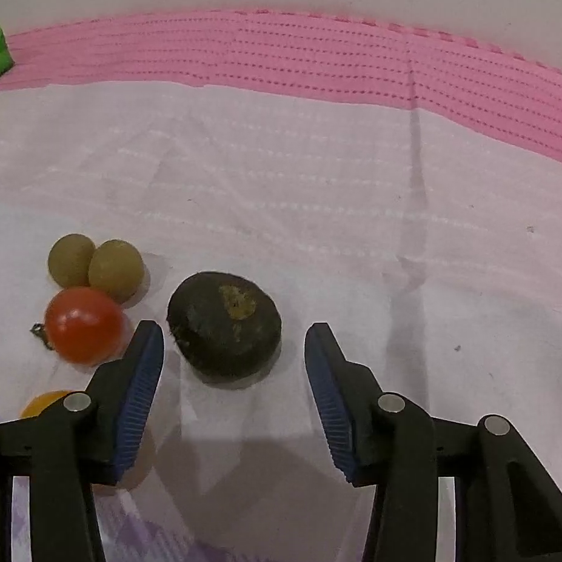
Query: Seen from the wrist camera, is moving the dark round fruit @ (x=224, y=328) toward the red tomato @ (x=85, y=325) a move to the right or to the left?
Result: left
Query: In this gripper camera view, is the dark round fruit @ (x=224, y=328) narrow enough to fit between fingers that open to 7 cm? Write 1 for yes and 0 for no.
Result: 1
